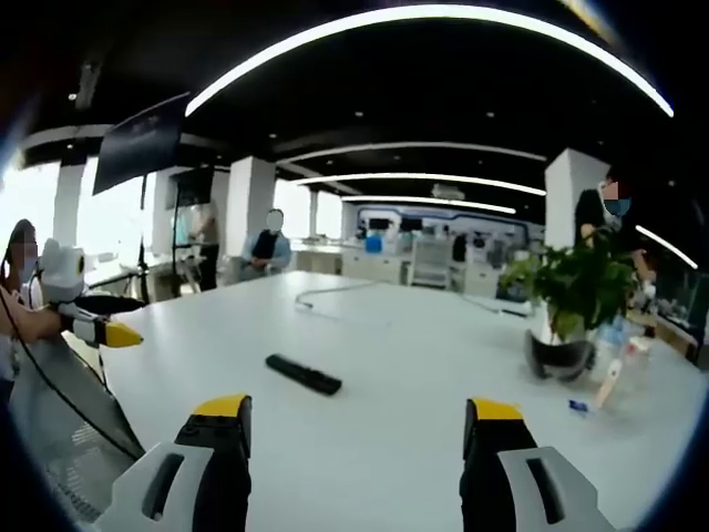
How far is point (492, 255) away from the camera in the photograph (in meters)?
2.960

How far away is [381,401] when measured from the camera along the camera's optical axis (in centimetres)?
32.3

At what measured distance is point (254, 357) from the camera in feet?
1.360

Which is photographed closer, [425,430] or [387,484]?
[387,484]

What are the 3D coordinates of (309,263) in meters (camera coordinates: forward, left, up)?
(3.810, 0.738, 0.392)

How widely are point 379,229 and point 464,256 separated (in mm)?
2456

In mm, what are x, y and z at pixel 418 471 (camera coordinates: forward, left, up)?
(193, -70, -204)

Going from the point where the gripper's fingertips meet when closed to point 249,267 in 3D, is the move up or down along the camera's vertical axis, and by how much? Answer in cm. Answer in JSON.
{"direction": "up", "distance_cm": 24.3}

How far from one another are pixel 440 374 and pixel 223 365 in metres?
0.403

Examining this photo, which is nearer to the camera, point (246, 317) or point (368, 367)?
point (368, 367)

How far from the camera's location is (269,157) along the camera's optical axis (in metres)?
3.771

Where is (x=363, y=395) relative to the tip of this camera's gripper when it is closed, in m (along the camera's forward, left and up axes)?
(0.210, -0.003, -0.112)

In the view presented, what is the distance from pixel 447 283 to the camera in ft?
8.475

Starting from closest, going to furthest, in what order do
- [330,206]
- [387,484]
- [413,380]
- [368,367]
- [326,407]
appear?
[387,484] → [326,407] → [413,380] → [368,367] → [330,206]

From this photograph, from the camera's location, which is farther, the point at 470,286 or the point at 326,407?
the point at 470,286

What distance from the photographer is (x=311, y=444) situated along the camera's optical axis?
0.230m

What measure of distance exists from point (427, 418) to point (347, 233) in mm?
5267

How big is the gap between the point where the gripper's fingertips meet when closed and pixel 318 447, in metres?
0.175

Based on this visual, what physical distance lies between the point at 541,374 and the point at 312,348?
1.579 ft

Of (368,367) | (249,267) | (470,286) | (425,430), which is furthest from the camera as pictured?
(470,286)

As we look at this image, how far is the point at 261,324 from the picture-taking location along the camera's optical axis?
578 mm

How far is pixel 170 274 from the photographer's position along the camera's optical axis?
73.90 inches

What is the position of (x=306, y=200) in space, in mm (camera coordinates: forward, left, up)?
(5077, 1110, 2007)

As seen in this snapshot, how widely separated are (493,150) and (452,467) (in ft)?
12.515

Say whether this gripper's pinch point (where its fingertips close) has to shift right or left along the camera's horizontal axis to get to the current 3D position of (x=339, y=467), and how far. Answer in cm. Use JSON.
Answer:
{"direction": "left", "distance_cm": 2.8}

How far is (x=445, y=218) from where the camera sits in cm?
503.6

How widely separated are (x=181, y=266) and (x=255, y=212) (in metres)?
2.361
